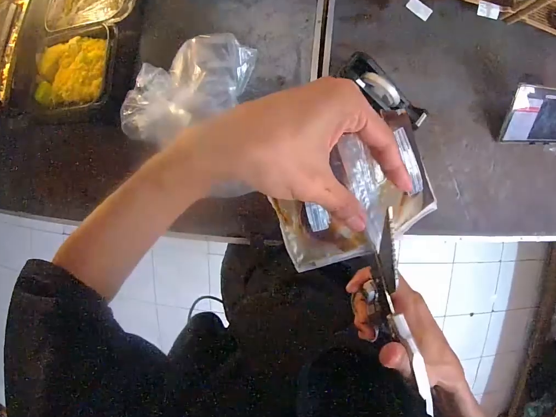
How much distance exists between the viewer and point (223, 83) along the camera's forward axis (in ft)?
2.107

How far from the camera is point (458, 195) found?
0.717 metres

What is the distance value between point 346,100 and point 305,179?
5.3cm

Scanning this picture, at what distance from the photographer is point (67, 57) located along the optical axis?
2.135 feet

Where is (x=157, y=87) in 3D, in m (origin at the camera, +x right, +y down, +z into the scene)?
(-0.243, -0.228, 0.599)

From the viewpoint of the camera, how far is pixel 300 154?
0.189 metres

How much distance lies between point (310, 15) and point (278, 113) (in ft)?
2.052

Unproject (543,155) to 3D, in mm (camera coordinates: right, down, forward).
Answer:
(698, -135, 687)

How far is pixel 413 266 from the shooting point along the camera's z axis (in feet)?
5.209

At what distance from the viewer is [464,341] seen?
1609mm

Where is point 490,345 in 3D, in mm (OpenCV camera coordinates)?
(1196, 839, 1569)

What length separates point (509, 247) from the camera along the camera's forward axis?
1.483 m

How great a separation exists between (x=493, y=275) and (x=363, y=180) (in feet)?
5.675

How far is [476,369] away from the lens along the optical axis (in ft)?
5.319

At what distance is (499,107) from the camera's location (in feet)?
2.212
